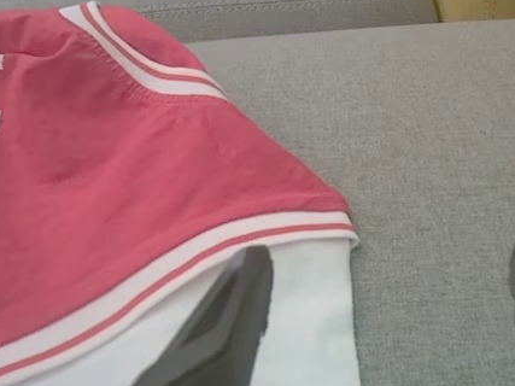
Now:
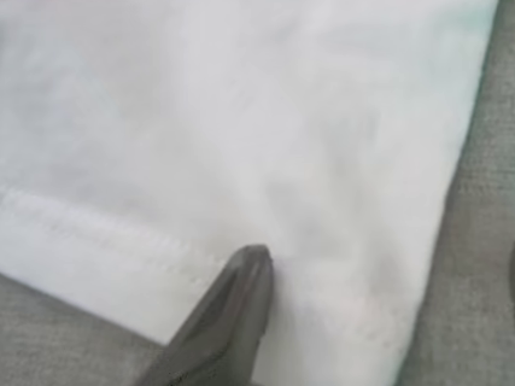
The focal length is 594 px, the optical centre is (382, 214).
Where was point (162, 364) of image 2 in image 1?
on the gripper
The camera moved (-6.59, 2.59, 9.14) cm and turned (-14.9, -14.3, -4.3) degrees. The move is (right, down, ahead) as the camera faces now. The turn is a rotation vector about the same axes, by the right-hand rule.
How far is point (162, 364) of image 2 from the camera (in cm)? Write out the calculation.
Same point in image 1: it moves with the camera, so can't triangulate
Estimated depth ≈ 8.1 cm
